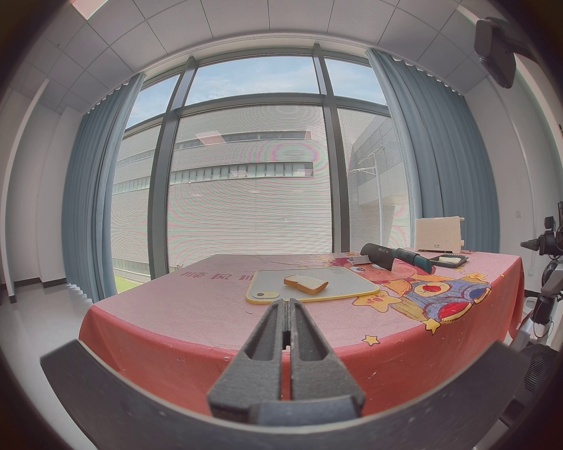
Input: Identify the one closer to the camera: point (214, 95) or point (217, 338).
Output: point (217, 338)
Input: depth from camera for point (202, 111)
Output: 114.5 centimetres
Input: What is the direct line distance between point (149, 195) and point (179, 226)?
Output: 36.3 centimetres
Input: Point (341, 107) is how far from the camera?
Output: 109.5 centimetres
Input: In the actual world, point (214, 95) is how far from point (341, 107)?
Output: 122.5 centimetres
Input: Estimate how far from the lens point (149, 195) is.
Output: 100.2 centimetres
Input: Find the depth of point (218, 248).
Output: 112.2 centimetres
Input: Determine whether point (179, 226) is positioned at a distance of less than 200 centimetres from the camera. Write 1 for yes and 0 for no.
Output: 1
